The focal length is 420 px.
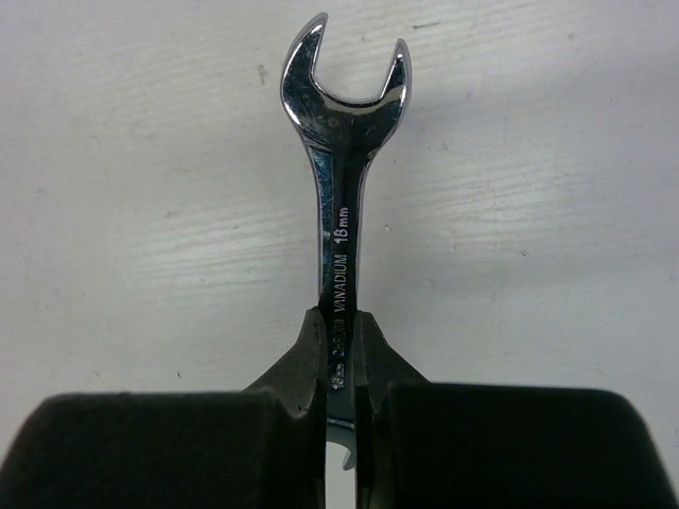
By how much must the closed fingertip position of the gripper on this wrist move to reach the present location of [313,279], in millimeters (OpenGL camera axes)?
(-12, 13, -42)

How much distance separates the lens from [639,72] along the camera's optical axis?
15.6cm

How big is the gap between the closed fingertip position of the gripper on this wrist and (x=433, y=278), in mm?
59

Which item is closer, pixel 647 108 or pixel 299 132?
pixel 299 132

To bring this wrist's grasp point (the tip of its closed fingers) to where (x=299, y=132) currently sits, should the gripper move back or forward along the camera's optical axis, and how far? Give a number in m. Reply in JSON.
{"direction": "back", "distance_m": 0.028}

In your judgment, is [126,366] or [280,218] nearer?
[280,218]

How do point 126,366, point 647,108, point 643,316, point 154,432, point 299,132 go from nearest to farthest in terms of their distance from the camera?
1. point 154,432
2. point 299,132
3. point 647,108
4. point 643,316
5. point 126,366

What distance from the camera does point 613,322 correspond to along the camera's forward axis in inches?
7.49

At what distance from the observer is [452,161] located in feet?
0.559

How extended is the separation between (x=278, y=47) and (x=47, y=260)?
148mm

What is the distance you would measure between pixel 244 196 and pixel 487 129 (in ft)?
0.343

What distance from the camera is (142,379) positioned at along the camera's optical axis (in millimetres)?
217

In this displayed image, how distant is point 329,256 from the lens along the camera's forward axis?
0.131 meters

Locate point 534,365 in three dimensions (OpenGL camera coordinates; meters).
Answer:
(0.091, -0.052, -0.200)

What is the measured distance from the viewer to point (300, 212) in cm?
18.2

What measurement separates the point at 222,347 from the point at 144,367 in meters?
0.045

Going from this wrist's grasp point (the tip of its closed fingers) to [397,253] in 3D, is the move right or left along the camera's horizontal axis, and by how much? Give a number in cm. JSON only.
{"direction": "right", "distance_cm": 2.5}

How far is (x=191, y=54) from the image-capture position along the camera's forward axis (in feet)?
0.536

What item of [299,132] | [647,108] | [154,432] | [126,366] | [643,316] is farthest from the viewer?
[126,366]

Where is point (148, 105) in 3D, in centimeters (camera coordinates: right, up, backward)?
(-8.1, 6.3, -17.1)

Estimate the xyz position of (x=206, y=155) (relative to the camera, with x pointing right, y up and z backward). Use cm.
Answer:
(-5.9, 4.3, -17.6)

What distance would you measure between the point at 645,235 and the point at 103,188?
9.31 inches

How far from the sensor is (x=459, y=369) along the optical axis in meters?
0.203

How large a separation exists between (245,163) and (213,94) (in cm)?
3.0

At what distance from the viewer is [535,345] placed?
7.73 inches

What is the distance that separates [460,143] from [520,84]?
31 mm

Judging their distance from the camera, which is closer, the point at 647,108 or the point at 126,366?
the point at 647,108
